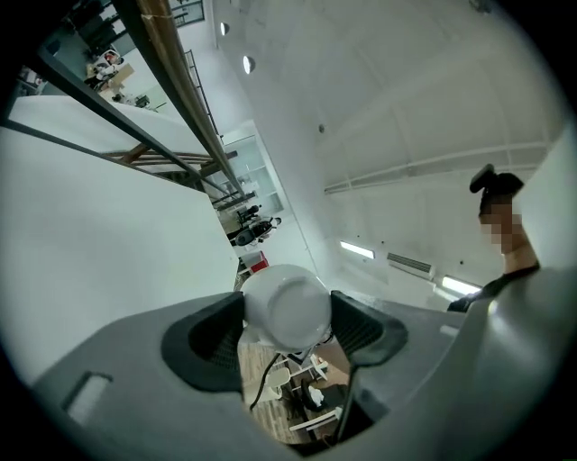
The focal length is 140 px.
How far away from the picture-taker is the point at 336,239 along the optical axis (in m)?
5.02

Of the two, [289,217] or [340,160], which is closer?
[340,160]

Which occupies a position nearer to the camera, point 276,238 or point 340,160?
point 340,160

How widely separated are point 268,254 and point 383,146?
4266 mm

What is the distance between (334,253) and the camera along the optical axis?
5.12 metres

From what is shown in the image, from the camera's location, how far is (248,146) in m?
5.06

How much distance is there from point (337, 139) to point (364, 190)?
1540mm

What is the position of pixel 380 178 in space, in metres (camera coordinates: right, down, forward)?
(1.924, -1.027, 2.436)

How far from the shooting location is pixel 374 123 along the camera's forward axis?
1.98m

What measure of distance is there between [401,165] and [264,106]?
422.1 centimetres

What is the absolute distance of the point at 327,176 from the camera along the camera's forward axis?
4.34 m

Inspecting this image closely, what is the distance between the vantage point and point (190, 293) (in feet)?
1.15

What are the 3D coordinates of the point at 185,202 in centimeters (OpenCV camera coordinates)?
(-50.8, -12.7, 57.5)

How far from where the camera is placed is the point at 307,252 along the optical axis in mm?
4859

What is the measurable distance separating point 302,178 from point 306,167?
1.252 feet

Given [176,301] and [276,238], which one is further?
[276,238]

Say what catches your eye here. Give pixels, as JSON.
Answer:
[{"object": "white cup", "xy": [287, 306]}]

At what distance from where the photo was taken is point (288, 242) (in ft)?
15.18
